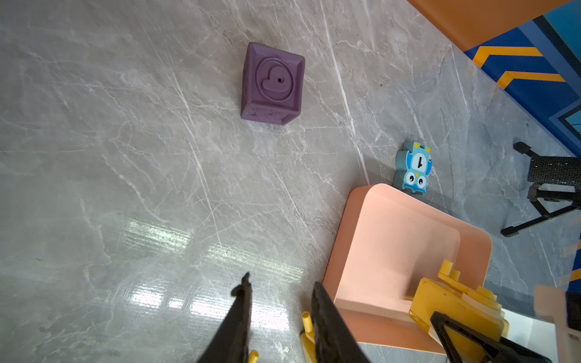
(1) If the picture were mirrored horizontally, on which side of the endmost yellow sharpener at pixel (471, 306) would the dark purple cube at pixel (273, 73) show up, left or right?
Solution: right
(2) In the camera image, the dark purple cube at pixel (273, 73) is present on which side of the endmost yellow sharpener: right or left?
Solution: left
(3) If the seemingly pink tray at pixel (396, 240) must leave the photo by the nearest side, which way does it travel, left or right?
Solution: right
